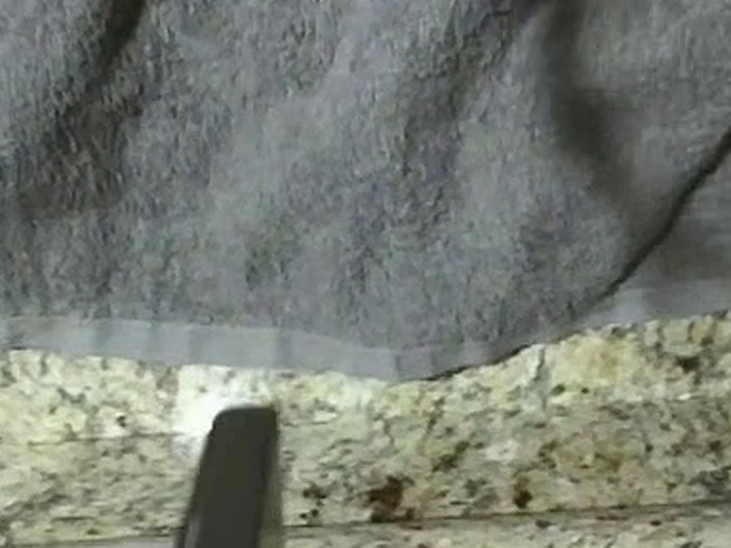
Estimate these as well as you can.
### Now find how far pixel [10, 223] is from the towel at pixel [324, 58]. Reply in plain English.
14.1 cm or so.

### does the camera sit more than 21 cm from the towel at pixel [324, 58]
yes

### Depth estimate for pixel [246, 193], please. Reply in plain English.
56.7 cm or so.

